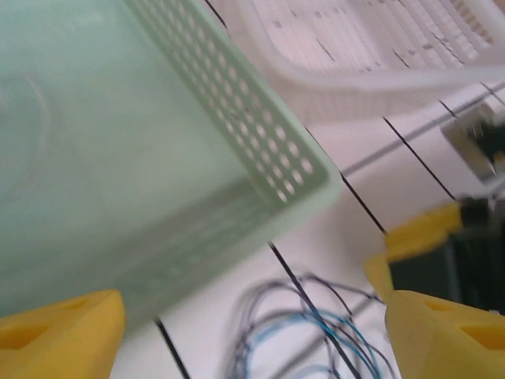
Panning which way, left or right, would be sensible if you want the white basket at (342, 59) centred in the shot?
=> right
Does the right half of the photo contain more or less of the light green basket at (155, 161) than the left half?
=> less
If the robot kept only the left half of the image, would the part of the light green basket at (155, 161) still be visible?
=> yes
